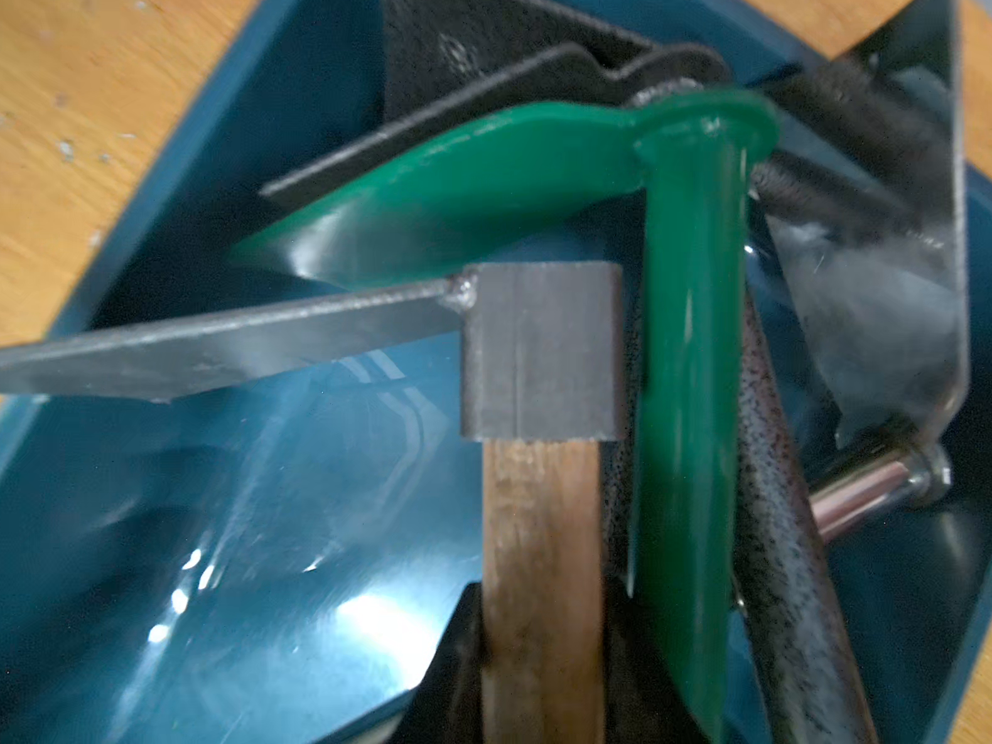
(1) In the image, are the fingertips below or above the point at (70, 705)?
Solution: In the image, the fingertips are above the point at (70, 705).
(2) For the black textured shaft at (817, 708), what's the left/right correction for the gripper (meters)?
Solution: 0.059 meters to the right.
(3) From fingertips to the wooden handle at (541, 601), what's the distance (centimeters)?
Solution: Estimated at 3.1 centimeters.
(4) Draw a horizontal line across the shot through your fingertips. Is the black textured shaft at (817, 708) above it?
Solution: No.
